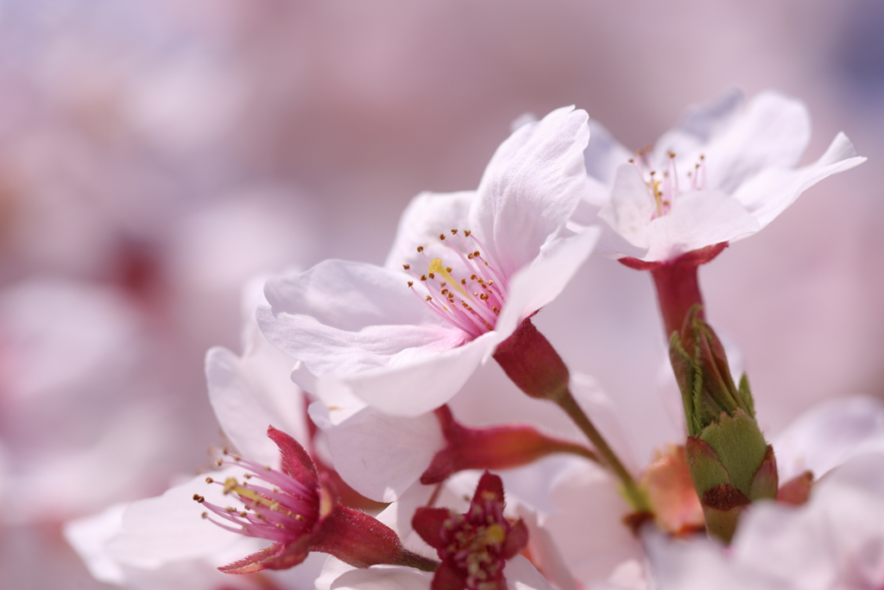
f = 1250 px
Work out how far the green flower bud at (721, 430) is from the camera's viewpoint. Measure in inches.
about 3.8 inches
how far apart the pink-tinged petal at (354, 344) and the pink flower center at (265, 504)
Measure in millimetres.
about 15 millimetres
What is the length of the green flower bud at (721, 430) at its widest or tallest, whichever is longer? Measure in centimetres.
about 1.8 centimetres
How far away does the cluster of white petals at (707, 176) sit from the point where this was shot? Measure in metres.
about 0.119 metres
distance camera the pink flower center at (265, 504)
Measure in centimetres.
about 10.4 centimetres
